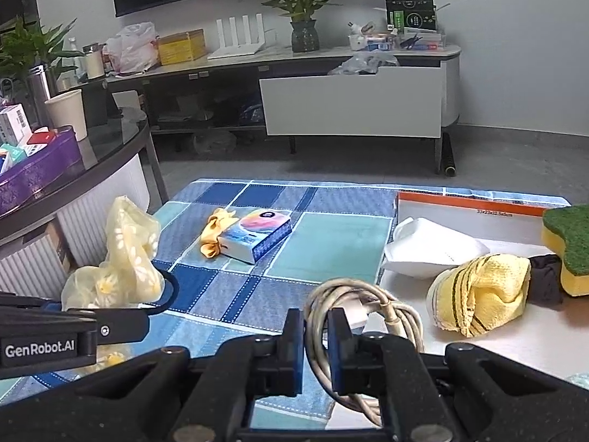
To sit at the horizontal centre of the frame, the orange-rimmed white box @ (583, 334) should move left.
Pushing the orange-rimmed white box @ (583, 334) to the yellow cloth @ (223, 219) moves it, in depth from the camera, farther
Measured against the colourful tissue pack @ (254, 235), the orange-rimmed white box @ (583, 334) falls to the right in the image.
If the robot picked up the yellow cloth @ (223, 219), it would carry it to the orange-rimmed white box @ (583, 334) by moving it to the right in the frame.
Vertical direction in the photo, the orange-rimmed white box @ (583, 334) to the colourful tissue pack: up.
The vertical direction in the picture that takes the yellow cloth @ (223, 219) to the orange-rimmed white box @ (583, 334) is down.
